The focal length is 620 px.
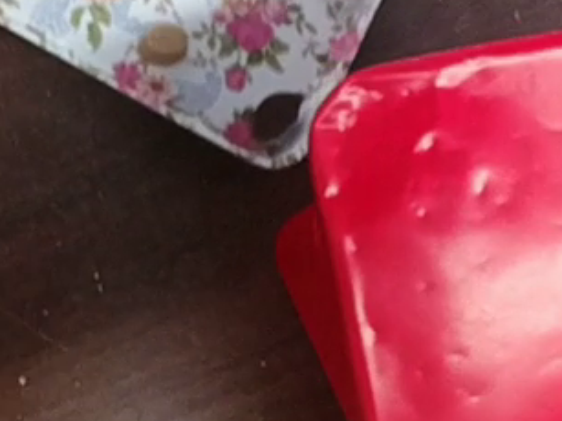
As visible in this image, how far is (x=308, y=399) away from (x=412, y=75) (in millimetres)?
185

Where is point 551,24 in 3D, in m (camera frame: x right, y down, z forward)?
(0.201, -0.137, 0.414)

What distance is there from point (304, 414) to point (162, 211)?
120mm

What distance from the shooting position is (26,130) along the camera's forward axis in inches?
10.76

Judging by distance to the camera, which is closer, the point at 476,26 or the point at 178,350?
the point at 178,350

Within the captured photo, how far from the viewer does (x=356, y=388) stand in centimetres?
17.1

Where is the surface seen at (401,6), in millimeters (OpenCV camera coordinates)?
(76, -127, 366)

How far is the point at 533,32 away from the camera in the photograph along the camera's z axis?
0.405 meters

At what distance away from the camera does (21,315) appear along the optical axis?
255 millimetres

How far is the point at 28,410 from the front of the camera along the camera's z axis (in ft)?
0.808

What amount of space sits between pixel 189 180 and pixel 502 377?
179 millimetres

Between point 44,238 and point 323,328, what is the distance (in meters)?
0.135

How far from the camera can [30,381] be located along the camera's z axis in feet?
0.819

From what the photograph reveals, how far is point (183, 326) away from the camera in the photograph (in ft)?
0.914

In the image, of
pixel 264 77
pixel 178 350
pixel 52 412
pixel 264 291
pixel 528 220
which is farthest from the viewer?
pixel 264 77

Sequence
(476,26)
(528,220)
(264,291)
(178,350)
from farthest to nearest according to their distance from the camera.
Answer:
(476,26) > (264,291) > (178,350) > (528,220)

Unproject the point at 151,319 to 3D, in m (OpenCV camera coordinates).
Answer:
(-0.059, 0.050, 0.274)

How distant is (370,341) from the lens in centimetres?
16.7

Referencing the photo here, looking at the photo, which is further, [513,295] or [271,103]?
[271,103]

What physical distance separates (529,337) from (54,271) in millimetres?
200

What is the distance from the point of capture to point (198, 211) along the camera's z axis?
29.3cm

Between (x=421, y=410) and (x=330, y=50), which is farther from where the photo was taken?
(x=330, y=50)

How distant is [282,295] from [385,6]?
0.189m
